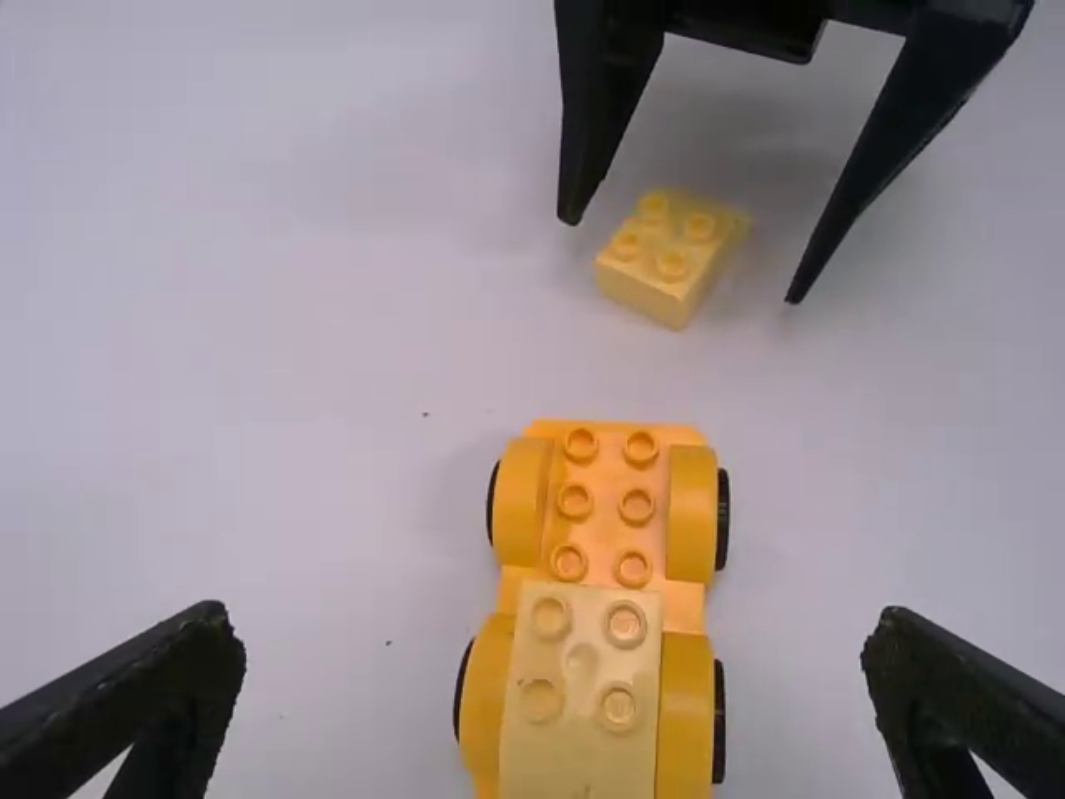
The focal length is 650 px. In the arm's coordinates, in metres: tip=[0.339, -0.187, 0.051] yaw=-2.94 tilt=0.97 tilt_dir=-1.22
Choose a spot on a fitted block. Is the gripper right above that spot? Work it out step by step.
Fitted block: at (584, 739)
Where the gripper would land: (598, 674)
Gap right in the image ≈ -0.004 m
Gap up in the image ≈ -0.013 m
Image right, in the arm's axes = (cos(yaw), sin(yaw)) = (cos(-2.94), sin(-2.94)) = (-0.980, -0.200)
Image up, in the arm's axes = (-sin(yaw), cos(yaw)) = (0.200, -0.980)
Move = gap right × image right + gap up × image up = -0.004 × (-0.980, -0.200) + (-0.013) × (0.200, -0.980) = (0.001, 0.014) m
New position = tip + move = (0.339, -0.187) + (0.001, 0.014) = (0.340, -0.173) m
Length of the move = √(0.001² + 0.014²) = 0.014 m
Lined up (within 0.02 m)? 0.014 < 0.02, so yes
